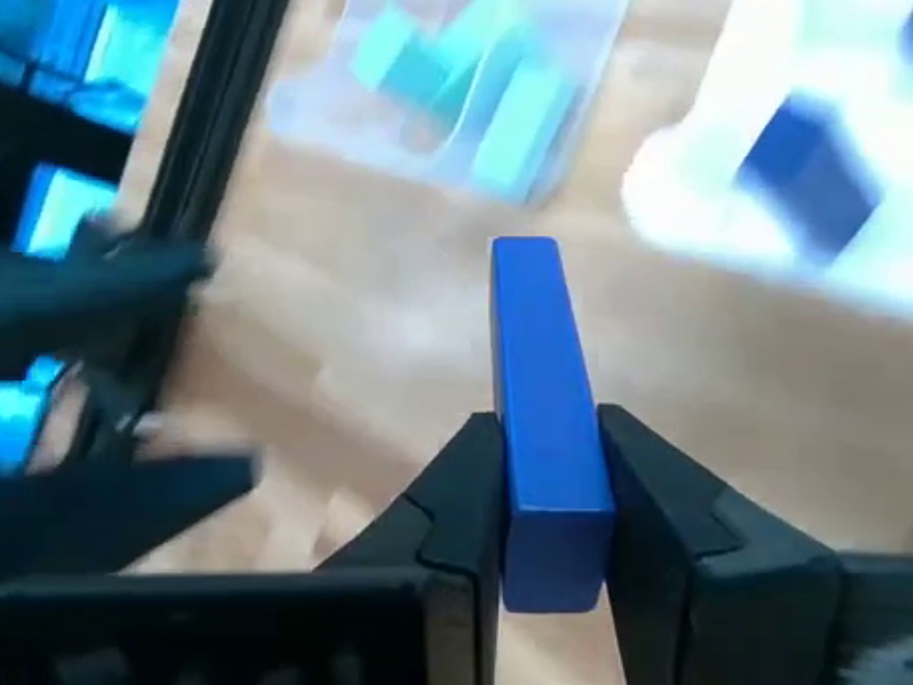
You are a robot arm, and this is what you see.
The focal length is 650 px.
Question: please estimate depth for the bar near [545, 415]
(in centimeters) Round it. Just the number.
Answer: 10

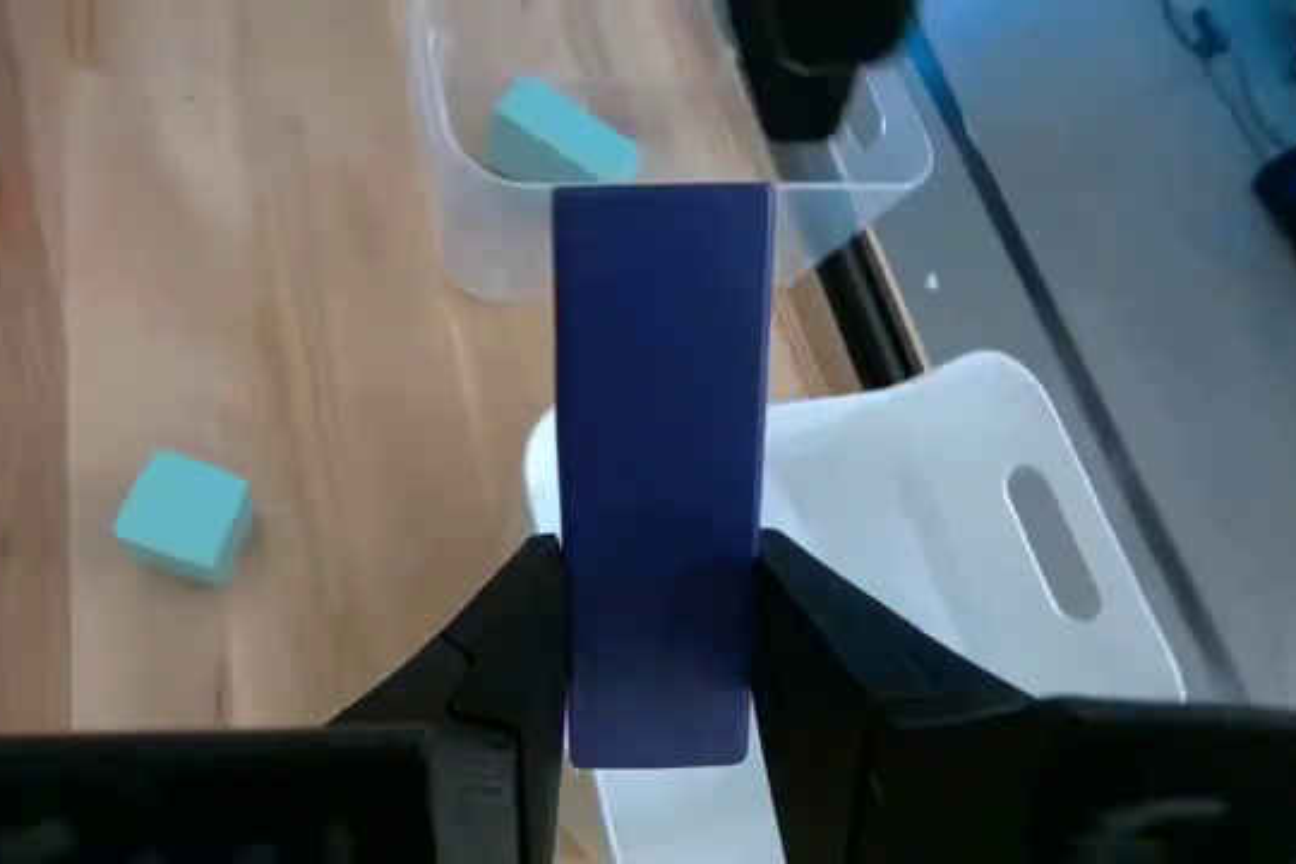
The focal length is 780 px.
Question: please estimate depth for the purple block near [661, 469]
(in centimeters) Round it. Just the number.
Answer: 10

